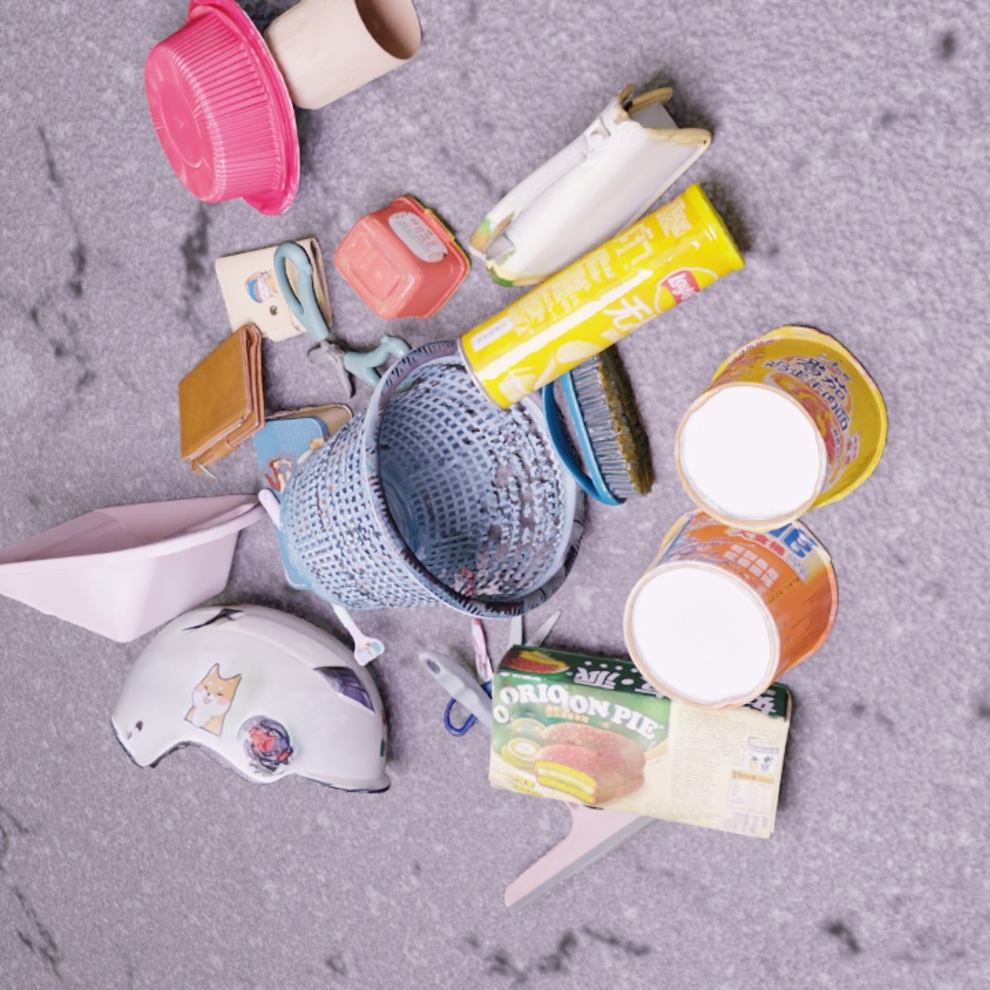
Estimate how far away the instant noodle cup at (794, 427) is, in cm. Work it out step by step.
Opposite edges: (686, 491), (866, 371)
True size across the view ≈ 15.7 cm
Size in the image = √((866 − 686)² + (491 − 371)²) = 216 px
Focal length ≈ 1260 px
Depth = focal length × true size ÷ size in the image = 1260 × 15.7 ÷ 216 = 91.6 cm
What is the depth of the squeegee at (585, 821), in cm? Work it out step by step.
Opposite edges: (426, 650), (518, 908)
True size across the view ≈ 25.0 cm
Size in the image = √((518 − 426)² + (908 − 650)²) = 274 px
Depth = focal length × true size ÷ size in the image = 1260 × 25.0 ÷ 274 = 115.0 cm
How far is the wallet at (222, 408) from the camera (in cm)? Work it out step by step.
Opposite edges: (254, 325), (193, 470)
True size across the view ≈ 15.1 cm
Size in the image = √((254 − 193)² + (470 − 325)²) = 157 px
Depth = focal length × true size ÷ size in the image = 1260 × 15.1 ÷ 157 = 121.2 cm
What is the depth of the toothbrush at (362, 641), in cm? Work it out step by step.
Opposite edges: (268, 487), (374, 660)
True size across the view ≈ 18.9 cm
Size in the image = √((374 − 268)² + (660 − 487)²) = 203 px
Depth = focal length × true size ÷ size in the image = 1260 × 18.9 ÷ 203 = 117.3 cm
